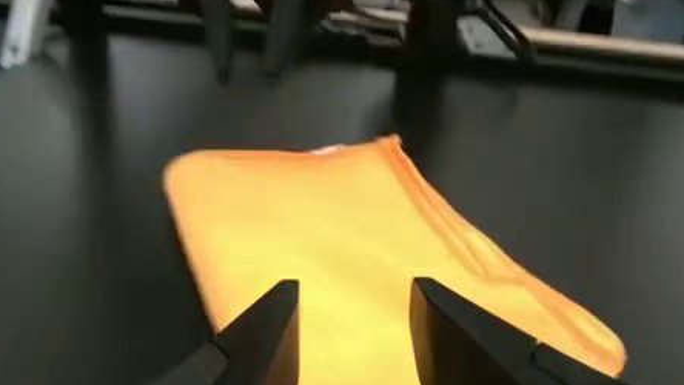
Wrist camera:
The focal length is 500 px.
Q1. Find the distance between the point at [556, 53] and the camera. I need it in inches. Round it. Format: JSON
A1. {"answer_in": 21}

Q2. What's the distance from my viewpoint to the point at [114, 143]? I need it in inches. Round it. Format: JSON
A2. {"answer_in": 13}

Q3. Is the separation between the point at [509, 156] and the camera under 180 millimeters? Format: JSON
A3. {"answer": false}

